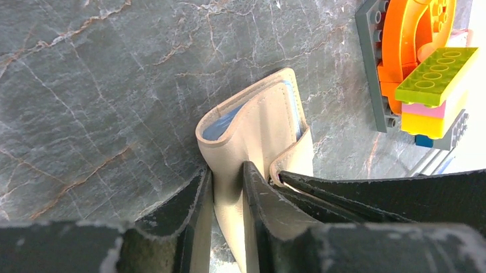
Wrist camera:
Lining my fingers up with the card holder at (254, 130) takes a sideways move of 1.4 cm to the right.
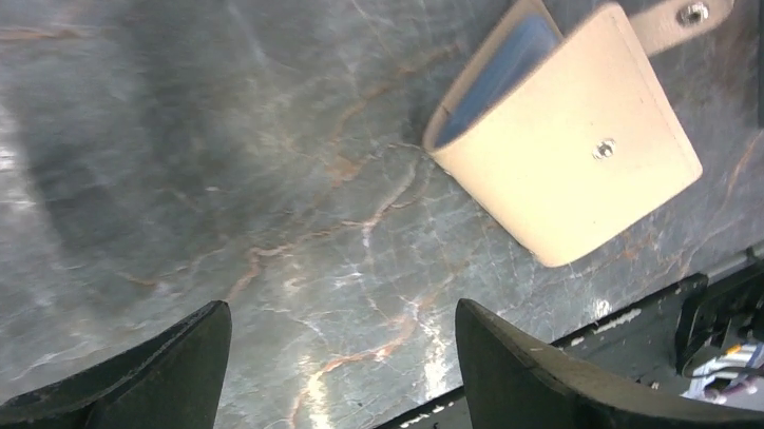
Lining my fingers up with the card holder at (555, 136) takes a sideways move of 8.0 cm to the right.
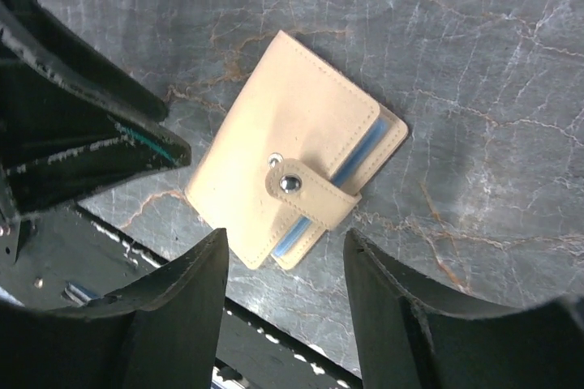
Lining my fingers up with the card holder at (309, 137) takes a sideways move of 1.1 cm to the right.
